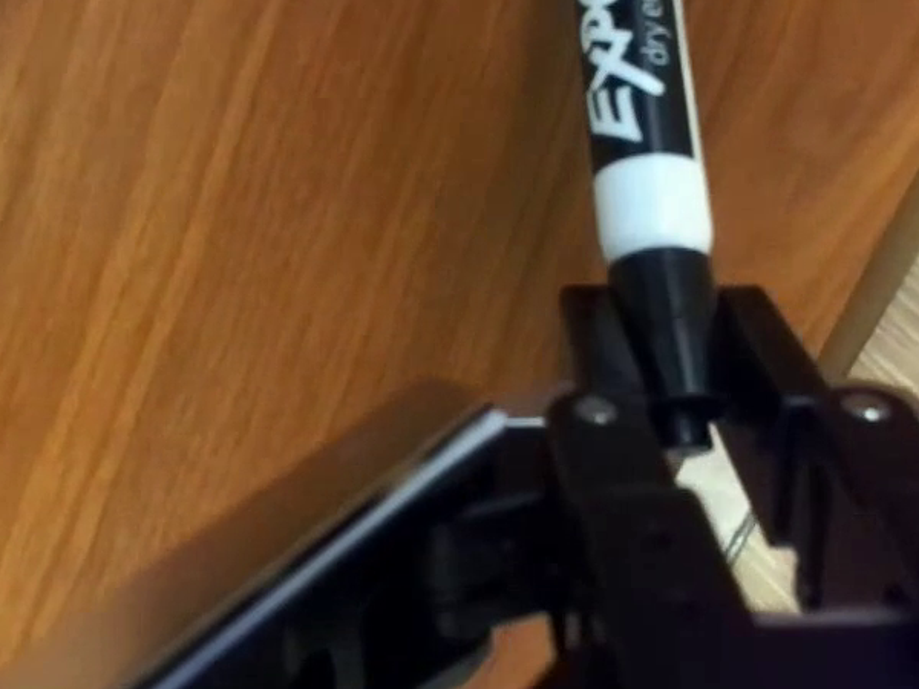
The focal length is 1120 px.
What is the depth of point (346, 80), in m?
0.219
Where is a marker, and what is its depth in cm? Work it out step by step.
Position in the image: (650, 184)
Endpoints: (586, 109), (692, 95)
Apparent size = √((692 − 586)² + (109 − 95)²) = 107 px
True size ≈ 1.6 cm
Distance = focal length × true size ÷ apparent size = 1120 × 1.6 ÷ 107 = 16.7 cm
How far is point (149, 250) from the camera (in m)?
0.223
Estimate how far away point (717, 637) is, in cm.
8.6
